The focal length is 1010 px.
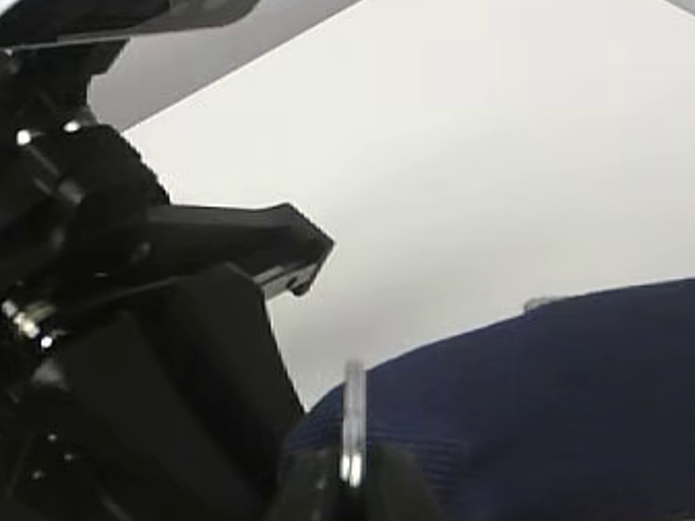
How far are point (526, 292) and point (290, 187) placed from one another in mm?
198

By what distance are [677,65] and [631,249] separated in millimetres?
159

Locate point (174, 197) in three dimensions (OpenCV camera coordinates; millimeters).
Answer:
(-118, -43, 698)

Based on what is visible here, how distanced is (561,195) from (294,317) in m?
0.167

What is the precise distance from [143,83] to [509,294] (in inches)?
16.27

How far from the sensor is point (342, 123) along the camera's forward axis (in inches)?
27.58

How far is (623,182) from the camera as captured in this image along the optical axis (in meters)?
0.569

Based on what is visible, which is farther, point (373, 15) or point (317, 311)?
point (373, 15)

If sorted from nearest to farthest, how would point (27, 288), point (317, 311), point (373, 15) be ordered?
point (27, 288) → point (317, 311) → point (373, 15)

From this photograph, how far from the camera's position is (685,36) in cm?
64.5

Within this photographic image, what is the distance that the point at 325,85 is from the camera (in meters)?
0.743

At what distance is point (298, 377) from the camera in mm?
537

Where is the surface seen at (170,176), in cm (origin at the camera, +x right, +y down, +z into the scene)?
(-12.4, -5.9, 71.8)

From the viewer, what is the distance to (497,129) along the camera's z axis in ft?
2.102

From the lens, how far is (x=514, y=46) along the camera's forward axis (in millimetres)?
701

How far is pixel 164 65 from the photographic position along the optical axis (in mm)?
820

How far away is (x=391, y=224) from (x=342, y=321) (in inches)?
3.11

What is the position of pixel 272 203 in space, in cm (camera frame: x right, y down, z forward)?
(-4.9, -3.7, 65.8)

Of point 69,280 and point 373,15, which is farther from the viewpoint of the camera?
point 373,15

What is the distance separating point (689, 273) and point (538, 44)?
244mm

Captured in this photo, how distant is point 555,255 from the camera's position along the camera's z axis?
54.7 cm

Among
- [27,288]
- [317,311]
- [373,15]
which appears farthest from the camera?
[373,15]
